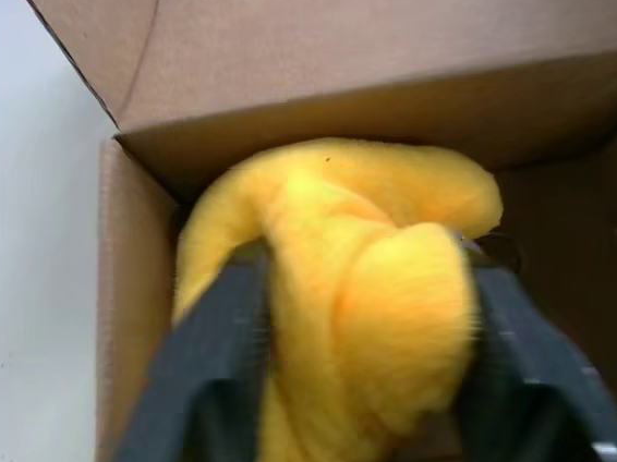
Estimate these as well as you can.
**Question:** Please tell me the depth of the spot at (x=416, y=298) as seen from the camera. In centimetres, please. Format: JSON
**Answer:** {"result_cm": 6.4}

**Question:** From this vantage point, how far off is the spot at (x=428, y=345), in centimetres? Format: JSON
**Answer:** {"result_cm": 6.3}

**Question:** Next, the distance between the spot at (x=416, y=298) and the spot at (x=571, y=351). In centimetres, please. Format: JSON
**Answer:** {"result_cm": 2.3}

